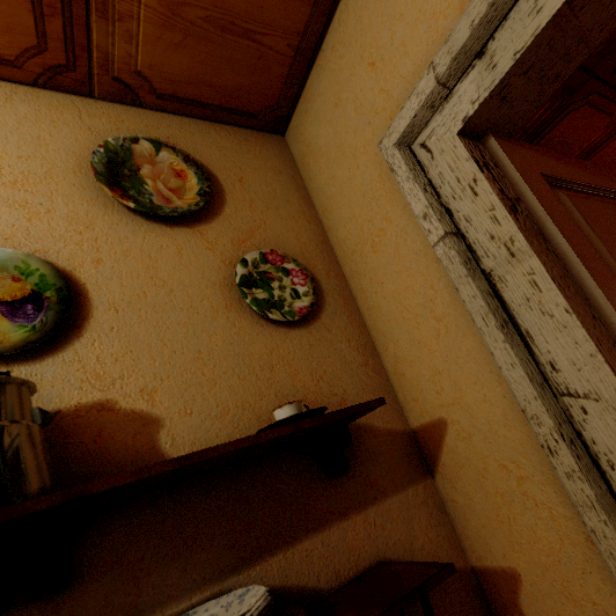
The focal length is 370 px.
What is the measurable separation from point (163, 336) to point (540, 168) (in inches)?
48.1

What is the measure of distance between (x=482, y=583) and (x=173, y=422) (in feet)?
3.39

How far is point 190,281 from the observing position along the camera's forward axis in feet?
3.99

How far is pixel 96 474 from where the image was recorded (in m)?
0.86

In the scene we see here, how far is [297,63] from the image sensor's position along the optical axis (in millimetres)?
1571

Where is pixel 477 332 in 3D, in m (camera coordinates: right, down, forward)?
(0.48, 0.07, 1.01)

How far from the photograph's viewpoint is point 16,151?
121 centimetres

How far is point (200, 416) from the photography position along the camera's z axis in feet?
3.31

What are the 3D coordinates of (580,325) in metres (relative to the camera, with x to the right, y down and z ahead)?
(0.61, 0.04, 0.79)

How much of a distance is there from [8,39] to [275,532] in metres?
1.65

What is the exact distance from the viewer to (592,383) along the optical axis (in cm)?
77

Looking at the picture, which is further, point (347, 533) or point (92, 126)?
point (92, 126)

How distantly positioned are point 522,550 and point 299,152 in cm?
171

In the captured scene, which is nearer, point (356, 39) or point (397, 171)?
point (397, 171)

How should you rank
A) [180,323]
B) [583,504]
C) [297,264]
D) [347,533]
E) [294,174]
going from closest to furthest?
[583,504], [347,533], [180,323], [297,264], [294,174]

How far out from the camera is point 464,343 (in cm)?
105

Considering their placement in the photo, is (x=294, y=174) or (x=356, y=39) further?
(x=294, y=174)

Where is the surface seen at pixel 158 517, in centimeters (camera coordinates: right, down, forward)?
(-34, 48, 86)

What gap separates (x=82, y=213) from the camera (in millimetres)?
1190

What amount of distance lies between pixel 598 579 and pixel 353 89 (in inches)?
63.9

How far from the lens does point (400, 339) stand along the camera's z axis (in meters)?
1.28

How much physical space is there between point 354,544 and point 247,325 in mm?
716

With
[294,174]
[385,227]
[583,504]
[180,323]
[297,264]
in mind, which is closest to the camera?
[583,504]
